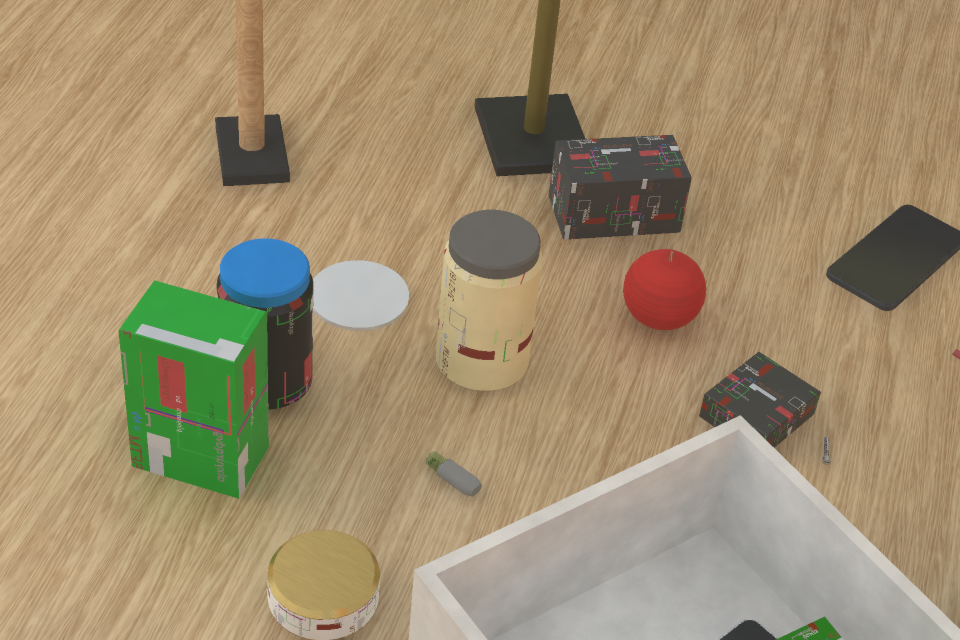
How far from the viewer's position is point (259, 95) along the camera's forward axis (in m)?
1.61

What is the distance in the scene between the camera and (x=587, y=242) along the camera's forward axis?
5.295 feet

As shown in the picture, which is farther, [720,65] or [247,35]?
[720,65]

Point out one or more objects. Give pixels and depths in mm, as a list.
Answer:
- box (618, 186): 1579 mm
- coaster (359, 295): 1526 mm

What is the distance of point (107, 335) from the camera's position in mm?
1468

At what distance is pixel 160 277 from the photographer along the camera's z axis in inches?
60.22

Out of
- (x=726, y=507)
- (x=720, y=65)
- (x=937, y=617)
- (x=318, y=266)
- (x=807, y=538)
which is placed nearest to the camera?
(x=937, y=617)

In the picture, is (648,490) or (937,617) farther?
(648,490)

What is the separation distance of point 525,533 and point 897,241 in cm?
63.5

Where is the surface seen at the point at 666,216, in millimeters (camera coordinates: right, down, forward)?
(182, -101, 1617)

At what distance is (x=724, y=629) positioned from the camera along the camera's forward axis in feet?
4.20

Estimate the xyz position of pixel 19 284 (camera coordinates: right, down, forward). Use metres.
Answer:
(-0.420, -0.032, 1.508)

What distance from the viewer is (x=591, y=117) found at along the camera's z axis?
69.55 inches

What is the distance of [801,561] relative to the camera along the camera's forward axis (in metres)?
1.26

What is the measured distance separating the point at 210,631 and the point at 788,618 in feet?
1.46

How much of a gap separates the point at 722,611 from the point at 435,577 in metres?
0.27

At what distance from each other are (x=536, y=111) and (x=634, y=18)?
289mm

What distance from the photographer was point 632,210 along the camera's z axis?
160.3cm
